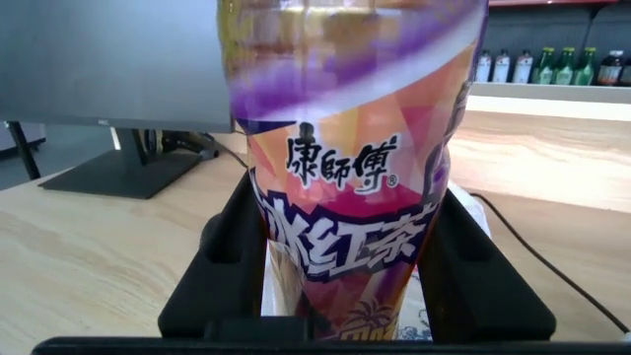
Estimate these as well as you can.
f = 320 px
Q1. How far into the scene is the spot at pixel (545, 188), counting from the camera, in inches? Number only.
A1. 20.7

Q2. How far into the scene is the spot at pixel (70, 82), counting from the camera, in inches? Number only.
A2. 23.0

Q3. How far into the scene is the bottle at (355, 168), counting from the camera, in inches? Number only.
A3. 2.7

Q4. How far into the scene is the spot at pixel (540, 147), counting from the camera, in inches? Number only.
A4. 19.9

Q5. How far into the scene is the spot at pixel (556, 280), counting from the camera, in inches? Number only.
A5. 14.3

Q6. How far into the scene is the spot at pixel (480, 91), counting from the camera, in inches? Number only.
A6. 17.6

